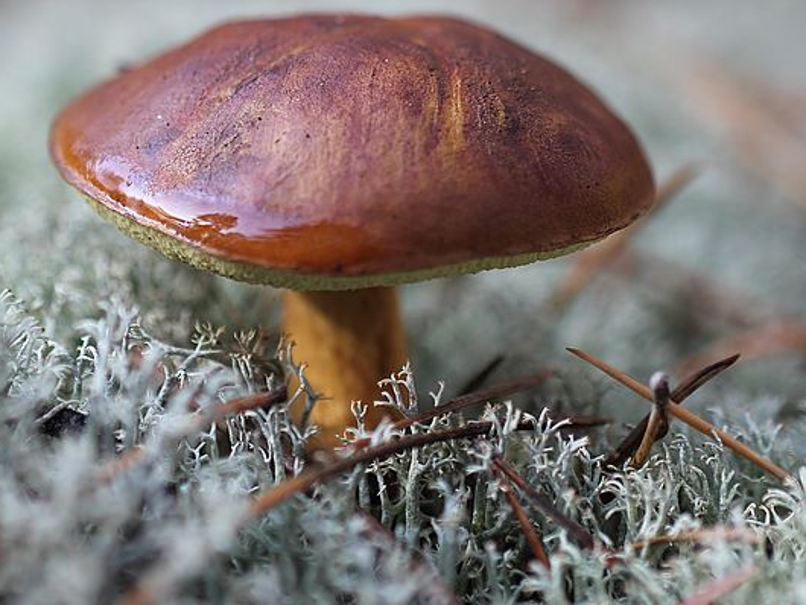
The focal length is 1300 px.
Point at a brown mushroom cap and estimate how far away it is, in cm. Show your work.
Pixel: (352, 152)
Edge pixels: (55, 143), (644, 161)
Span in the image = √((644 − 55)² + (161 − 143)²) = 589 px
True span ≈ 6.3 cm
Distance = focal length × true span ÷ span in the image = 1300 × 6.3 ÷ 589 = 13.9 cm
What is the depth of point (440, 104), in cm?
14.1
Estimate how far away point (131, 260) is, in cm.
17.5
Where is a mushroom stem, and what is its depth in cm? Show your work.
Pixel: (344, 350)
Edge pixels: (335, 446), (349, 289)
Span in the image = √((349 − 335)² + (446 − 289)²) = 158 px
True span ≈ 2.0 cm
Distance = focal length × true span ÷ span in the image = 1300 × 2.0 ÷ 158 = 16.5 cm
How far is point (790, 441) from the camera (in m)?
0.162
